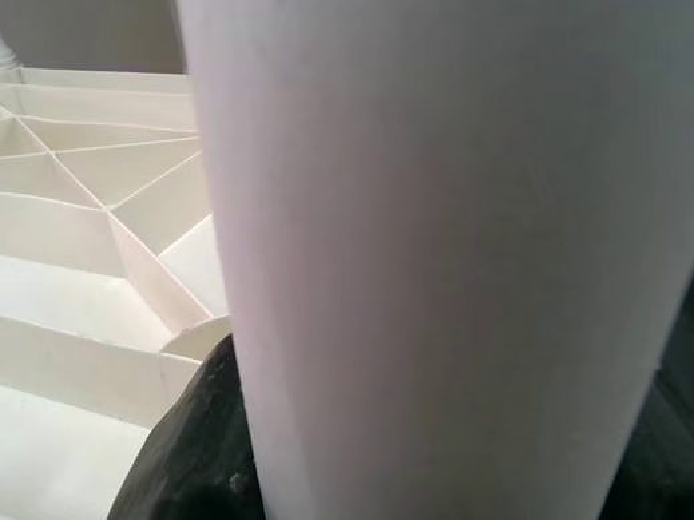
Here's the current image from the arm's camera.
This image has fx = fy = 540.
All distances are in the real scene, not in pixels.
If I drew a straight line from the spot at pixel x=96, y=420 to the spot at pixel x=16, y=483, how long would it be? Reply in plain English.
Just about 2.5cm.
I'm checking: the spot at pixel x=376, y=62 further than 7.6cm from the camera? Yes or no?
No.
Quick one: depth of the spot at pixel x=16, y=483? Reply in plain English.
Roughly 14.0cm from the viewpoint.
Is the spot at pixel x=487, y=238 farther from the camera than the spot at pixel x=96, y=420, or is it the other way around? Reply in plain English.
The more distant is the spot at pixel x=96, y=420.
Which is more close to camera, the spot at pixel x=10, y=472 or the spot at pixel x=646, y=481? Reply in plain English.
the spot at pixel x=646, y=481
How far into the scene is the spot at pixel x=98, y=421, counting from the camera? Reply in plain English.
16.0cm.
